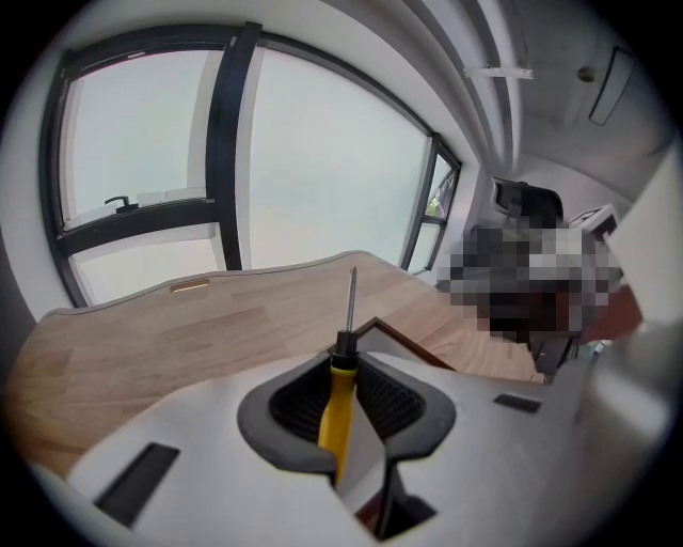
Is the point at (x=313, y=281) more remote from the camera than the screwdriver near (x=339, y=404)?
Yes
Report the point-to-point distance between the point at (x=291, y=154) and the screwdriver near (x=339, y=404). Answer in centimetres. No need to be exact.
97 cm
What's farther from the viewpoint: the point at (x=232, y=283) or the point at (x=256, y=249)?
The point at (x=256, y=249)
How far is the point at (x=348, y=215) to the point at (x=431, y=142) (centimetres)? No need to be exact.
125 cm
Could you check if the point at (x=291, y=154) is closer to the camera than 170 cm?
Yes
closer one? the point at (x=256, y=321) / the point at (x=431, y=142)
The point at (x=256, y=321)
